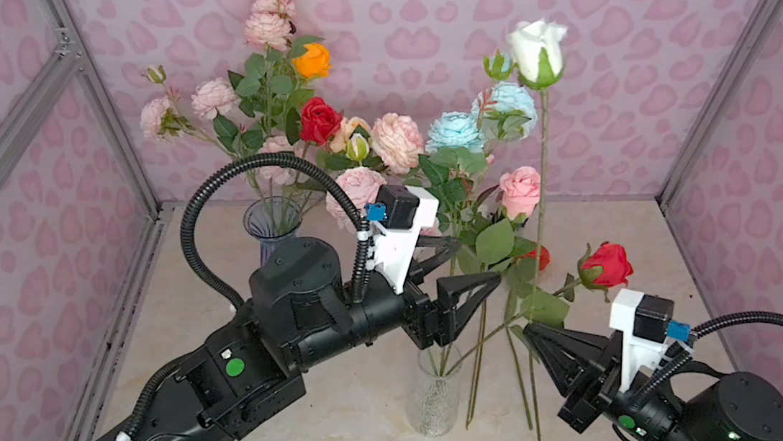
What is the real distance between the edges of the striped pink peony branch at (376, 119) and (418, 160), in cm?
7.5
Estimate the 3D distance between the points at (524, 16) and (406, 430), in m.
0.742
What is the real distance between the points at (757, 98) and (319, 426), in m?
0.979
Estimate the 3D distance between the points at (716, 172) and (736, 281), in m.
0.228
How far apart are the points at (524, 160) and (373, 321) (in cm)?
81.8
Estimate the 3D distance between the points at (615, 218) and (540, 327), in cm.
78.1
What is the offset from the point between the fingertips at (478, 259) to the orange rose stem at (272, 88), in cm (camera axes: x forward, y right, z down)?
31.0, -27.2, -26.4
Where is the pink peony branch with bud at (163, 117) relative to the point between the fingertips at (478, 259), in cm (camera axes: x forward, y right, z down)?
30.7, -44.4, -21.9
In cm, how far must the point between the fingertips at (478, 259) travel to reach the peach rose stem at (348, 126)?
27.8
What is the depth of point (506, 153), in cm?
118.2
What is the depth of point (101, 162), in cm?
108.2
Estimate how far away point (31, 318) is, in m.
0.867
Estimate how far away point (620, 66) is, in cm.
102.5
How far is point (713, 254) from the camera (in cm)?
111.9
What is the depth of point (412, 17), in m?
0.952
